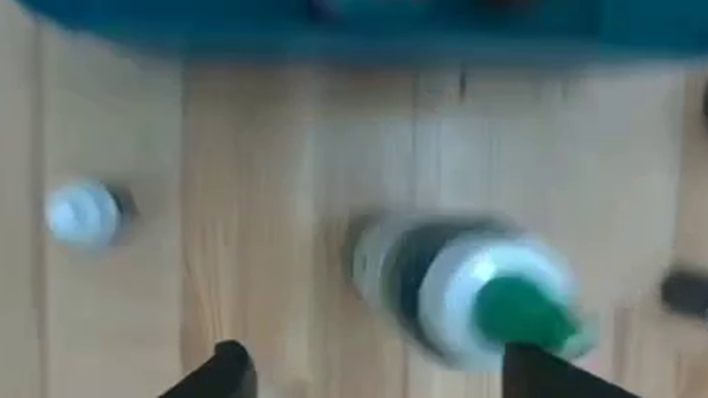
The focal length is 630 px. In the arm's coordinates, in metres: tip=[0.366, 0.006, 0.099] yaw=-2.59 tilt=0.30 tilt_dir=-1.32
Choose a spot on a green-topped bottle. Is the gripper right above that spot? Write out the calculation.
Green-topped bottle: pixel (474, 293)
Spot straight below the gripper: (323, 286)
Offset right in the image ≈ 0.019 m
Offset up in the image ≈ 0.010 m
Image right, in the arm's axes = (cos(yaw), sin(yaw)) = (cos(-2.59), sin(-2.59)) = (-0.852, -0.524)
Image up, in the arm's axes = (-sin(yaw), cos(yaw)) = (0.524, -0.852)
Move = offset right · image right + offset up · image up = 0.019 · (-0.852, -0.524) + 0.010 · (0.524, -0.852) = (-0.011, -0.018) m
Target = tip + move = (0.366, 0.006) + (-0.011, -0.018) = (0.355, -0.012) m
Length of the move = √((-0.011)² + (-0.018)²) = 0.021 m
Lined up (within 0.02 m)? 0.021 ≥ 0.02, so no
